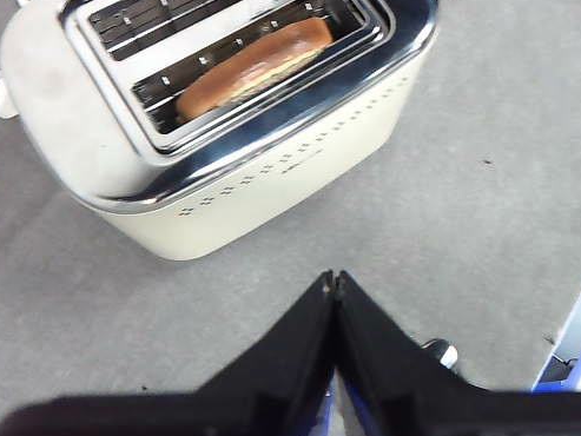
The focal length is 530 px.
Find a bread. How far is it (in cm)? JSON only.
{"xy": [276, 55], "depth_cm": 29.4}
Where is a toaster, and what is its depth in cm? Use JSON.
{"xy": [101, 53], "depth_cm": 30.3}
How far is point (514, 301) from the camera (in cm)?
46.2
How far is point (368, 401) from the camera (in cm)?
8.1
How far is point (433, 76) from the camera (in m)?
0.524
